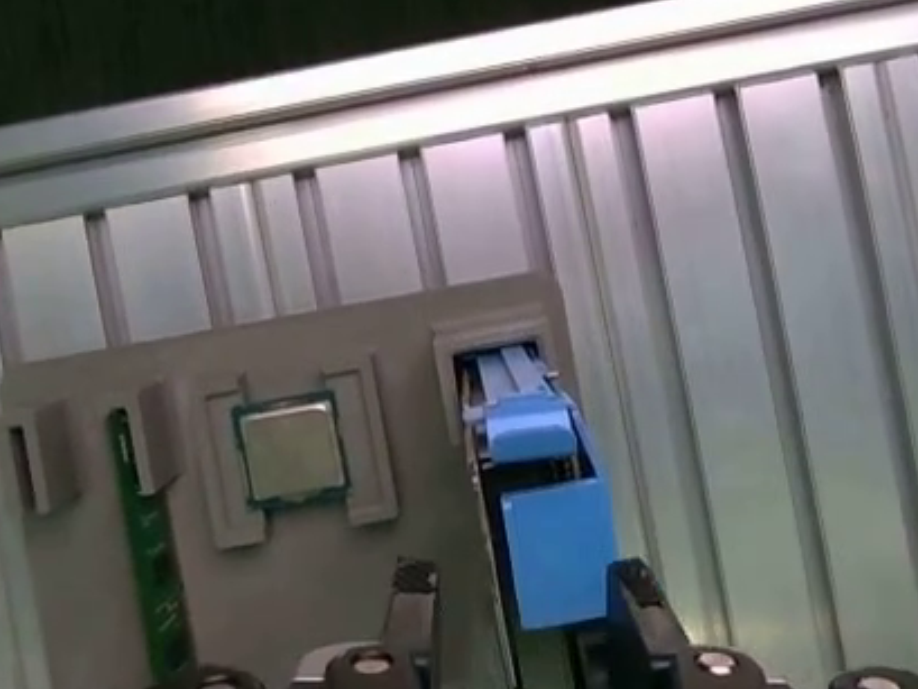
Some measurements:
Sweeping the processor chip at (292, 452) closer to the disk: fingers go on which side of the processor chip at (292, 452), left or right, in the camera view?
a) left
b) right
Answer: a
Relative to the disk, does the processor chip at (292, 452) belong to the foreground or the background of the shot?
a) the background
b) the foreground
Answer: a
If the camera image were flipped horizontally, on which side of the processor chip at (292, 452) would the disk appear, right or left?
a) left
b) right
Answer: a
